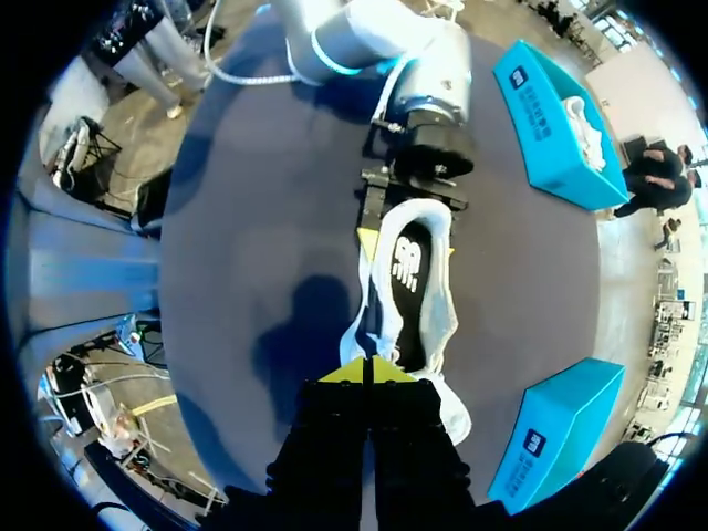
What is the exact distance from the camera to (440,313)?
22.5 cm

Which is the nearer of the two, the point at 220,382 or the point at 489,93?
the point at 220,382

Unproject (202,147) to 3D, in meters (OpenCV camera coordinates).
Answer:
(-0.268, -0.200, 0.262)

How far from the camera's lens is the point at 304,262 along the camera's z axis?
289 mm

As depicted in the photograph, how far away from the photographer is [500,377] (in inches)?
13.27

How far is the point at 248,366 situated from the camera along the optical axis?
27.2 centimetres

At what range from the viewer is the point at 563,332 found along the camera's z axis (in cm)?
37.1

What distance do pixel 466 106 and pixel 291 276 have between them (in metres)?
0.31

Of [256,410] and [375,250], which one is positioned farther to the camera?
[256,410]

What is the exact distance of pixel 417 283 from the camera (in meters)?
0.27

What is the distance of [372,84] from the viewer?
0.31m

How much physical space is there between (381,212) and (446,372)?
251 mm

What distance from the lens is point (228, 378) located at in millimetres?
265

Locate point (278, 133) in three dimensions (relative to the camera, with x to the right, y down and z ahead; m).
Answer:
(-0.137, -0.208, 0.285)

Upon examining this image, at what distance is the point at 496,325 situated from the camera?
1.100 feet

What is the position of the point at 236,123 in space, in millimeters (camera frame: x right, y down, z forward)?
(-215, -240, 272)

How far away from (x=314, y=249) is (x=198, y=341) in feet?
0.73

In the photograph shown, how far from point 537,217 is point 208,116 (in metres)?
0.63

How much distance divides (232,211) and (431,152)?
0.26m

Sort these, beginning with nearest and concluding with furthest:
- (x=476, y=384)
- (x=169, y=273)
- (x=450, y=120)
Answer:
(x=450, y=120), (x=169, y=273), (x=476, y=384)

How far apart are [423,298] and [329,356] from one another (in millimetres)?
145

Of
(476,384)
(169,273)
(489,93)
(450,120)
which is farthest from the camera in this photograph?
(489,93)

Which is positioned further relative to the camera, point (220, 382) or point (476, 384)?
point (476, 384)
